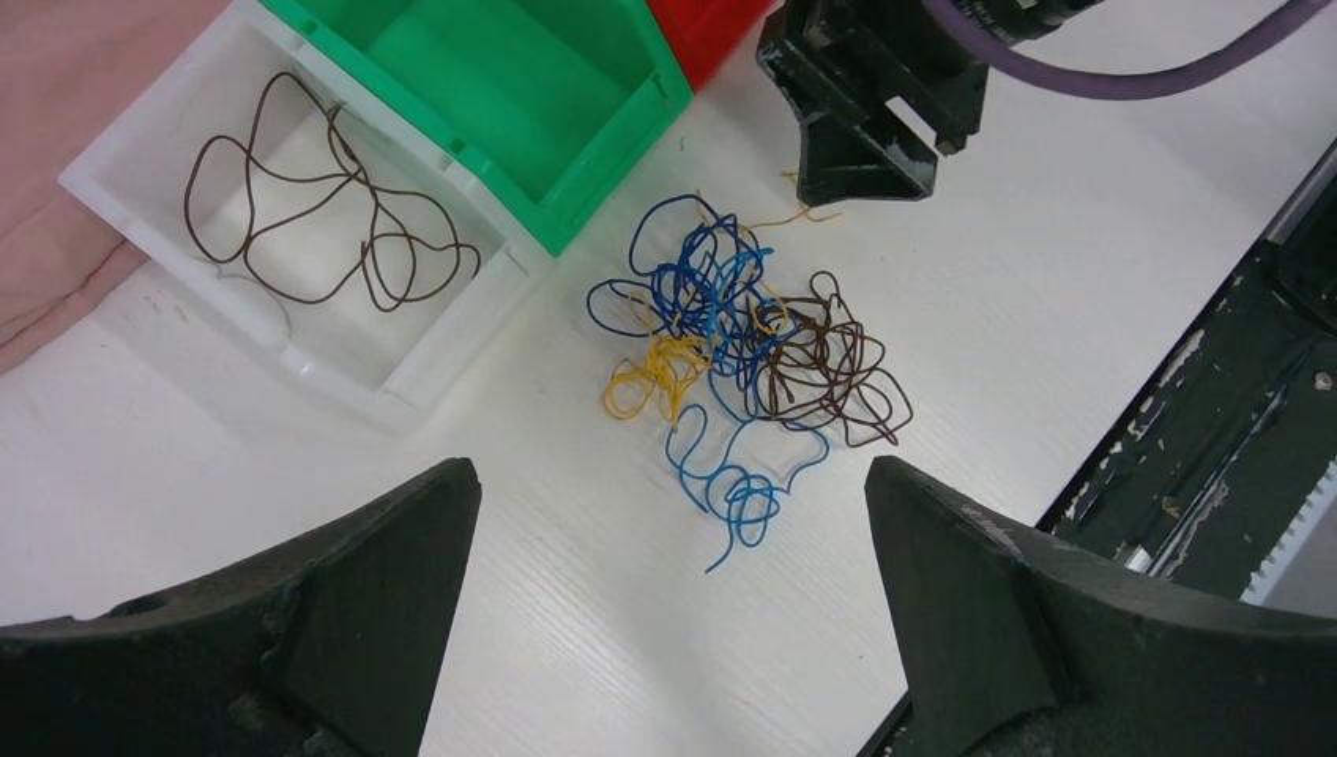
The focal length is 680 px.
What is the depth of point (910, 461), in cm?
39.8
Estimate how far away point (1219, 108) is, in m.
0.436
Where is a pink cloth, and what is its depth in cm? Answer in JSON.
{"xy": [85, 48], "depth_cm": 36.2}
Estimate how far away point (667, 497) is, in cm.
38.5
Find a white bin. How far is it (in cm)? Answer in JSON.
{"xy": [377, 358], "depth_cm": 37.7}
